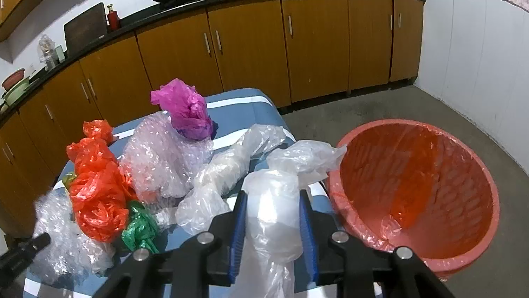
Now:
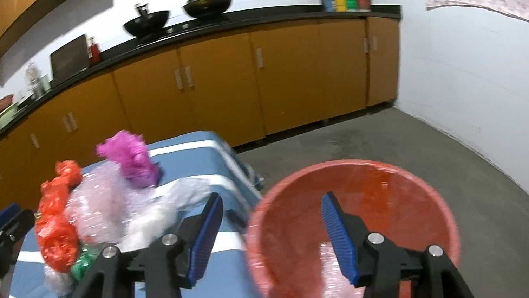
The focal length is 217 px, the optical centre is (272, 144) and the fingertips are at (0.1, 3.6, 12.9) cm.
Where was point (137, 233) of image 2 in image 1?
[208, 184]
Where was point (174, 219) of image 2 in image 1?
[247, 168]
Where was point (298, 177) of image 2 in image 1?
[362, 131]
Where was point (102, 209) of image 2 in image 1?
[165, 158]
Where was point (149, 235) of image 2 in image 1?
[222, 186]
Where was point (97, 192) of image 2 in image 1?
[158, 140]
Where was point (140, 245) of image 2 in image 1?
[215, 196]
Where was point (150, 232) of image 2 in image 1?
[224, 182]
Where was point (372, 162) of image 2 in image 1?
[422, 123]
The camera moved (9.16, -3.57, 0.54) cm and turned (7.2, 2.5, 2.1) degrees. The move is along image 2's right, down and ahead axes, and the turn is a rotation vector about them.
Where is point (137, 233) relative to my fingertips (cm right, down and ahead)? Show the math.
In image 1: (208, 184)
Lens distortion: too large to triangulate
Depth ≈ 21.6 cm
Right of the camera ≈ -17.1 cm
Down from the camera ≈ 11.1 cm
From the fingertips = (right, down, depth) - fingertips = (-17.1, 11.1, 21.6) - (0.1, 3.6, 12.9) = (-17.2, 7.5, 8.7) cm
Is that point where the fingertips would close? no
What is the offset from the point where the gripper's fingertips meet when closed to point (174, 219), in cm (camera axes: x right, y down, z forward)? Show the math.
In image 1: (247, 168)
Lens distortion: too large to triangulate
Depth ≈ 26.1 cm
Right of the camera ≈ -13.4 cm
Down from the camera ≈ 10.1 cm
From the fingertips = (right, down, depth) - fingertips = (-13.4, 10.1, 26.1) - (0.1, 3.6, 12.9) = (-13.5, 6.5, 13.2) cm
Is that point where the fingertips would close? no
